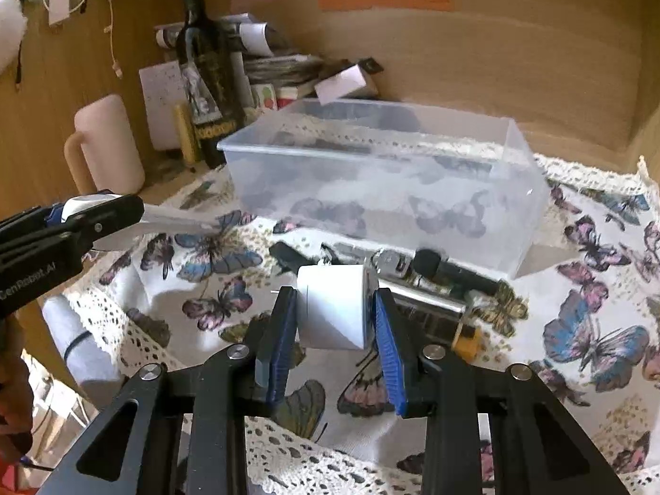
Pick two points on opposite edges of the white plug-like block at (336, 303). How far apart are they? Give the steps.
Actual span ≈ 3.5 cm
Edges: (336, 350), (337, 265)
Apparent span = √((337 − 336)² + (350 − 265)²) = 85 px
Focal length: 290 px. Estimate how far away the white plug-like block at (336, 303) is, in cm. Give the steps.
Distance from the camera = focal length × actual span ÷ apparent span = 290 × 3.5 ÷ 85 = 11.9 cm
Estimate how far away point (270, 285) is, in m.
0.202
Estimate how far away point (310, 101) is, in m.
0.337
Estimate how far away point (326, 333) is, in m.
0.111
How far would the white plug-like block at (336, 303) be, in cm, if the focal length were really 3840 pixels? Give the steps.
Distance from the camera = focal length × actual span ÷ apparent span = 3840 × 3.5 ÷ 85 = 158.1 cm
